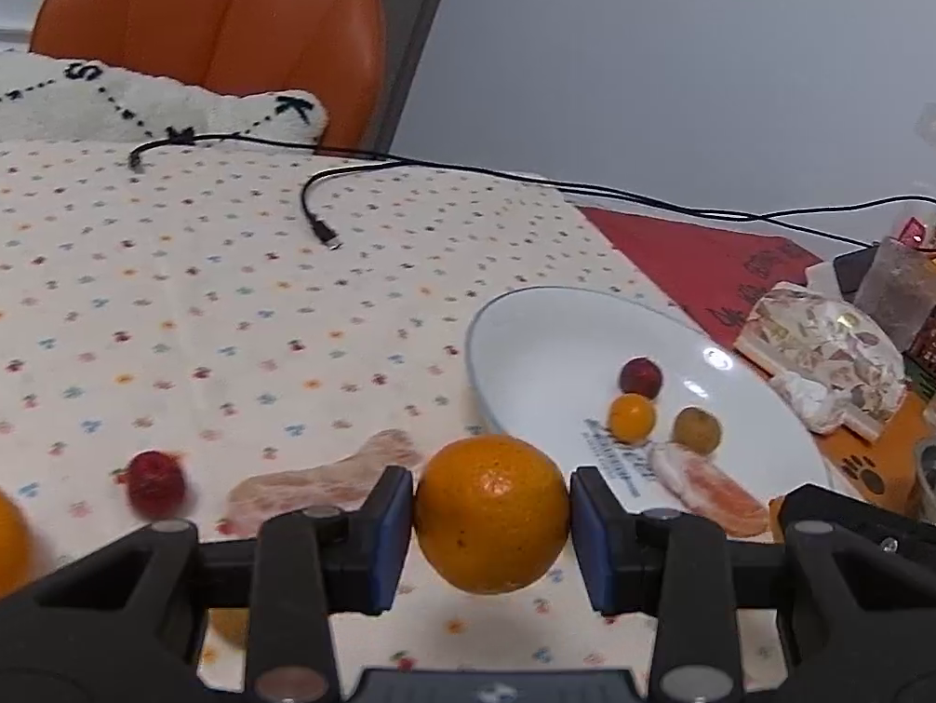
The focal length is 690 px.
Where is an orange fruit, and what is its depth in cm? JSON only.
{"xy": [488, 501], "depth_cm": 13.8}
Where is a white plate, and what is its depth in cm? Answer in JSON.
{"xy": [545, 354], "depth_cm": 38.2}
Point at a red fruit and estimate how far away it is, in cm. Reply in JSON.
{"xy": [153, 479], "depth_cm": 21.7}
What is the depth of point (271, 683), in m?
0.060
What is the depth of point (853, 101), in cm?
87.7
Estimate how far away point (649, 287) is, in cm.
55.9
